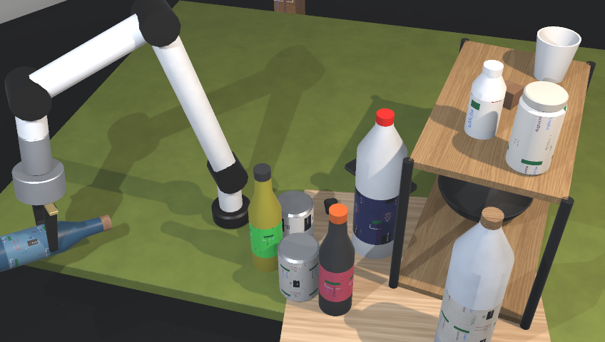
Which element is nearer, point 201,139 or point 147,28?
point 147,28

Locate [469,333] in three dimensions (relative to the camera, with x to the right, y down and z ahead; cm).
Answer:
(25.7, 25.2, 101.1)

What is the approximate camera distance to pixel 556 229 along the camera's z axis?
38.38 inches

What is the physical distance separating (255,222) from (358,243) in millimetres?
218

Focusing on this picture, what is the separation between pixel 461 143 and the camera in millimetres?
1049

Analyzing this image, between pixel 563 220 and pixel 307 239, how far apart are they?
42.3cm

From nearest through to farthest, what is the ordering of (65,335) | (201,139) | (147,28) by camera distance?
(147,28) < (201,139) < (65,335)

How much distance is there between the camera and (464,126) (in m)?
1.084

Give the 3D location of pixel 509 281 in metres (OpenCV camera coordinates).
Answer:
(0.380, 0.202, 1.198)

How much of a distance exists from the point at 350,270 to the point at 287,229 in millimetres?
177

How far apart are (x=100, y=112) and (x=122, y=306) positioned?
0.749 meters

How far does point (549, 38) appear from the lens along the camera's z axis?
1.185 metres

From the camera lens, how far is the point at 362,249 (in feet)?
4.117

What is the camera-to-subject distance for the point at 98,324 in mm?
2056

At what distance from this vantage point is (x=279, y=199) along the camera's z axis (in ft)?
4.035

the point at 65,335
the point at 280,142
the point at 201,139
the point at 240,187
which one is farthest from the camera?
the point at 65,335

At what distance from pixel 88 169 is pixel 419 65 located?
91.5 cm

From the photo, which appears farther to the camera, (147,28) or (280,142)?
(280,142)

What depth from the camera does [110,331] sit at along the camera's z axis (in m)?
2.035

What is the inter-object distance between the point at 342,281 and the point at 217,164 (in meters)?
0.326

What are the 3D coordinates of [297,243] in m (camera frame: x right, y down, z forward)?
(-0.008, 0.126, 1.142)

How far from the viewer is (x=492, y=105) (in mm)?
1013

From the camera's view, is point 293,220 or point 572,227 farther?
point 572,227
